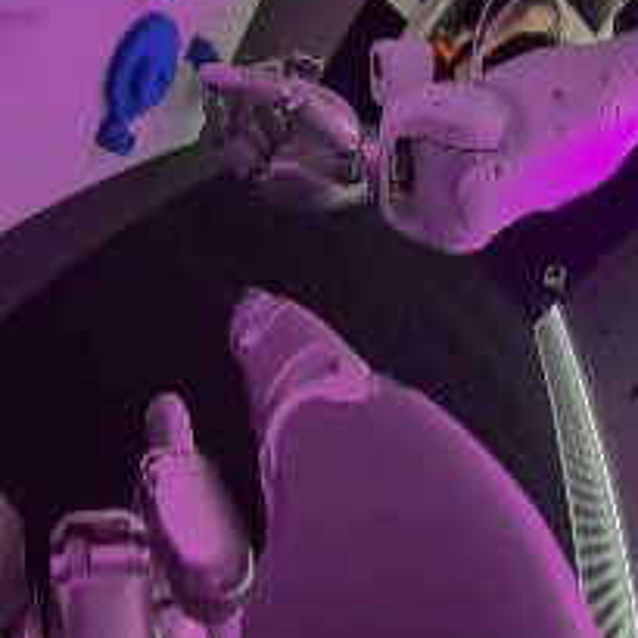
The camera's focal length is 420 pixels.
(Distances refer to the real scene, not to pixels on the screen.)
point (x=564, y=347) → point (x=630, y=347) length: 48.3 centimetres.
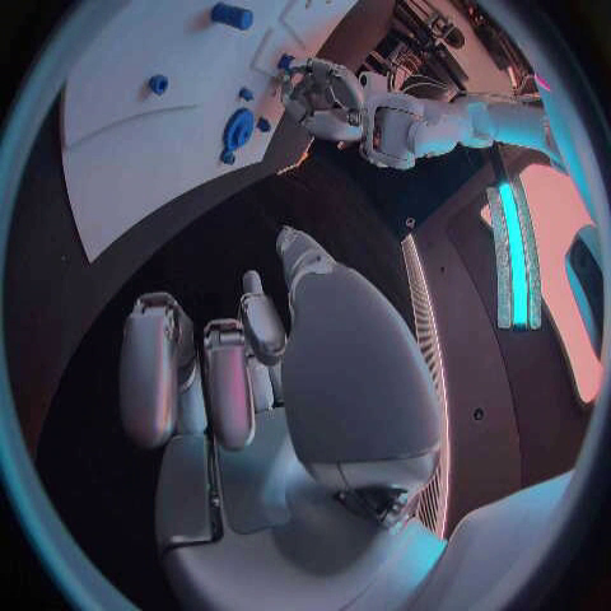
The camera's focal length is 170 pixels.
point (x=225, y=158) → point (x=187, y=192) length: 7.6 centimetres.
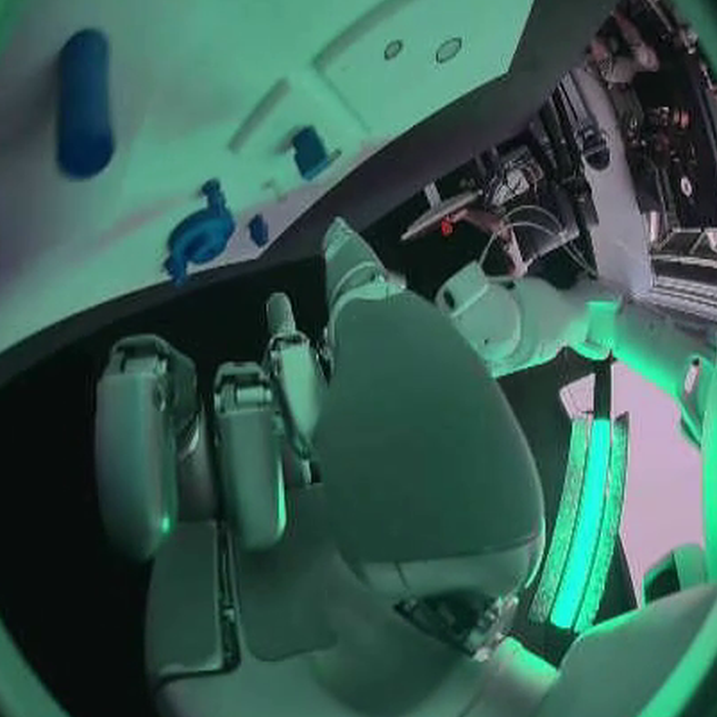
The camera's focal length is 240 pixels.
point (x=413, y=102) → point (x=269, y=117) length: 13.1 centimetres.
